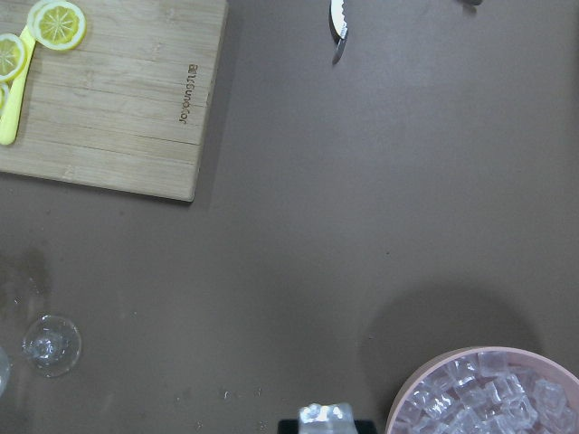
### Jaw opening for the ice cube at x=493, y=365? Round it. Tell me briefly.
About 1 inch, judging by the image.

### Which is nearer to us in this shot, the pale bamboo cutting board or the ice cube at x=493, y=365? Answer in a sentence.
I'd say the ice cube.

